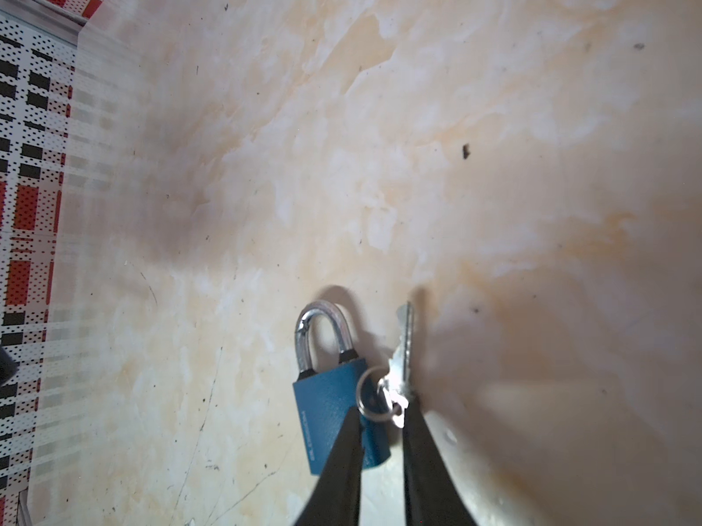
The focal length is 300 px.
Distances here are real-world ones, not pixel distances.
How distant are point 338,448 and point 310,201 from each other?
10.3cm

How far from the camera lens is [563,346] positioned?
0.259 feet

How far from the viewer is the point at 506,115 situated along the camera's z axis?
91 millimetres

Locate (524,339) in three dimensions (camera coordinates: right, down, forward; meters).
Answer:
(0.053, 0.022, 0.085)

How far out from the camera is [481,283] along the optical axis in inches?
3.71

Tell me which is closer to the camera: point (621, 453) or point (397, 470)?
point (621, 453)

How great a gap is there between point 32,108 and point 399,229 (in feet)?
2.35

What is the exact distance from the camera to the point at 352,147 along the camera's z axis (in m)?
0.13

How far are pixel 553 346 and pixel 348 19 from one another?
6.12 inches

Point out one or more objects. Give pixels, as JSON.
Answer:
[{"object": "key ring", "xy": [364, 392]}]

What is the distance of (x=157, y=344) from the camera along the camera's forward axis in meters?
0.25

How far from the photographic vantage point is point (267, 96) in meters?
0.18

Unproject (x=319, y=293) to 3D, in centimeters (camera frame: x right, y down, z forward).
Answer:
(-1.4, 1.3, 14.1)

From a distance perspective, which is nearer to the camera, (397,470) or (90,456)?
(397,470)

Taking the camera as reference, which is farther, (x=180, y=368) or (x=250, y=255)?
(x=180, y=368)

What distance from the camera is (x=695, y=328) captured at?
2.45 inches

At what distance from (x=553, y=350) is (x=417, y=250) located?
52mm

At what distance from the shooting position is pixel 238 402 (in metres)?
0.18
